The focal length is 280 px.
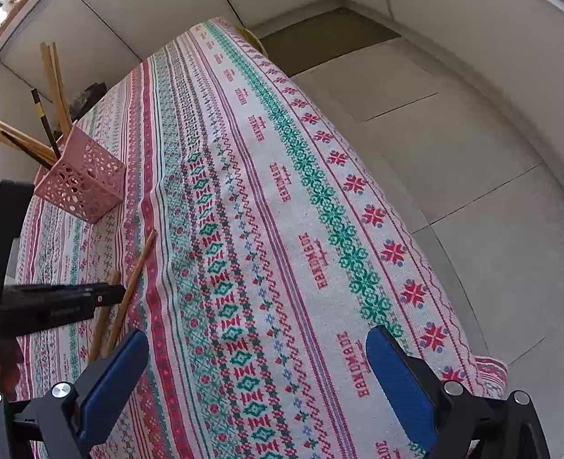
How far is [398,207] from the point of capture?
0.510 m

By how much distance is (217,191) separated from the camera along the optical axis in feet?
0.795

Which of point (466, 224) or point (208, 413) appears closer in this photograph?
point (208, 413)

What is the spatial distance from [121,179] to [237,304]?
245 millimetres

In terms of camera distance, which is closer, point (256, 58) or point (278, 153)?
point (278, 153)

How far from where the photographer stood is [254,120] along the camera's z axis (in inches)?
10.35

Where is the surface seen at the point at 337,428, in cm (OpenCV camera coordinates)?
(3.5, 11.5, 13.1)

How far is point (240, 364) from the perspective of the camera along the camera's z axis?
16.9 cm

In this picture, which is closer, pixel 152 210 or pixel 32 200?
pixel 152 210

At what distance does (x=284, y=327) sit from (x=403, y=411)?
0.106 meters

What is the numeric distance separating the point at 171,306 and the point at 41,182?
211 mm

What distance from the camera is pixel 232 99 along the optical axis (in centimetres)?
29.6

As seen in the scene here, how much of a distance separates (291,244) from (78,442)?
169 mm

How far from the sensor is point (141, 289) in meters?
0.230

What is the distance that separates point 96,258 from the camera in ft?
0.905

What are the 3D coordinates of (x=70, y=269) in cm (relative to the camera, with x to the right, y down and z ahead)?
(-28.2, 4.7, 29.3)

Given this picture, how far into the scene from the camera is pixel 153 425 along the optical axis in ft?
0.546

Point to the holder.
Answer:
(86,182)
